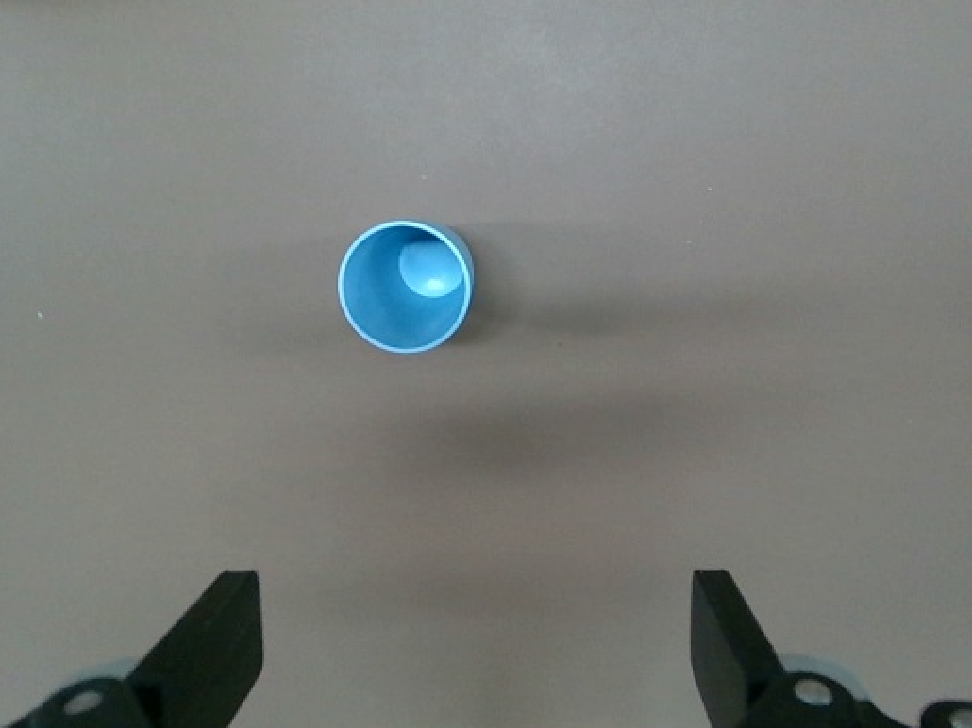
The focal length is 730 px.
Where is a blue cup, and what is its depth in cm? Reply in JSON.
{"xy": [408, 272], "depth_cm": 53.2}
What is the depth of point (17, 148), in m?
0.519
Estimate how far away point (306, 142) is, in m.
0.513
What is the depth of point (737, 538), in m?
0.572
